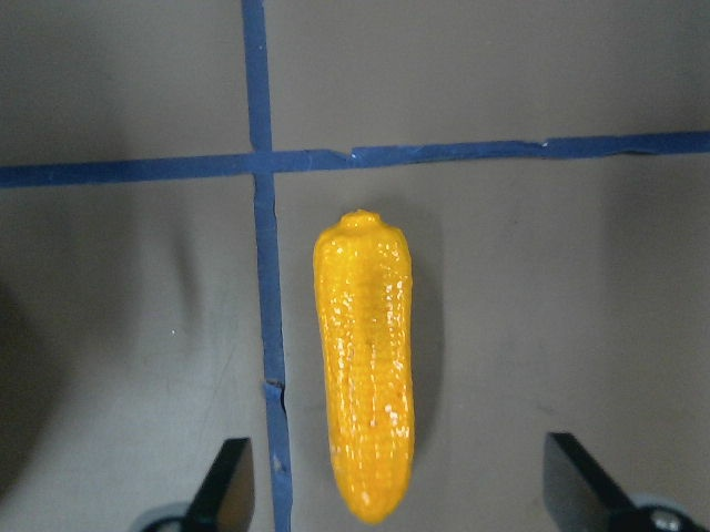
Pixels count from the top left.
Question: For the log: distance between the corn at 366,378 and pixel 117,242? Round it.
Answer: 0.13 metres

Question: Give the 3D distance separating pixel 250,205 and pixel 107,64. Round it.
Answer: 0.09 metres

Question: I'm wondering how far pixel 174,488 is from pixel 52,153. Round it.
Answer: 0.17 metres

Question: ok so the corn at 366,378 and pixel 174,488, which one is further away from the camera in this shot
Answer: pixel 174,488

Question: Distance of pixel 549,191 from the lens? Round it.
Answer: 0.23 metres

